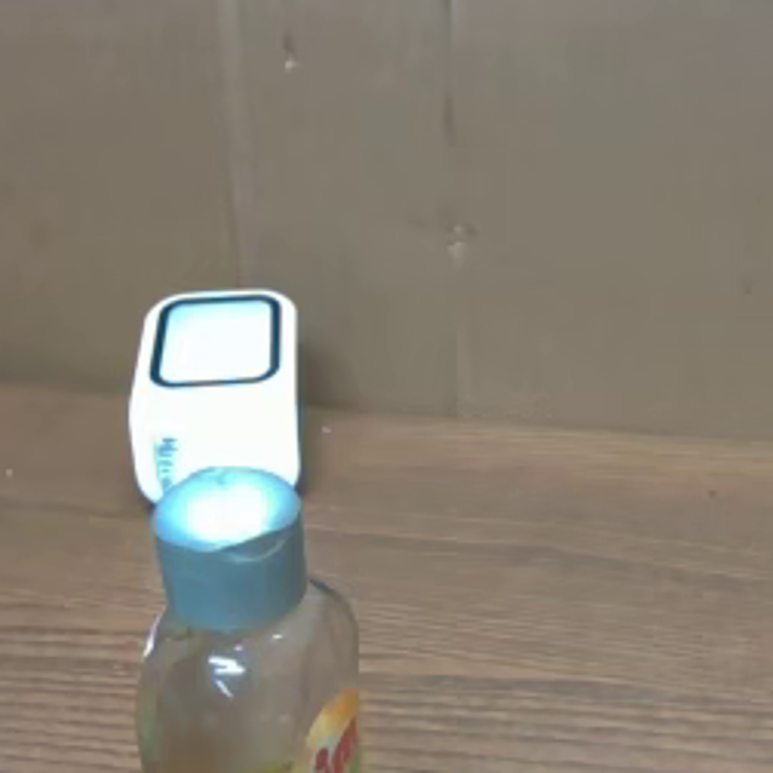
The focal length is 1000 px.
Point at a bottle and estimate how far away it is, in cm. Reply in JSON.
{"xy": [249, 697], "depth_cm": 21.1}
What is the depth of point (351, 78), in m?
0.59
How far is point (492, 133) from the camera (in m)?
0.58
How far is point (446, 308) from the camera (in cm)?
63.5
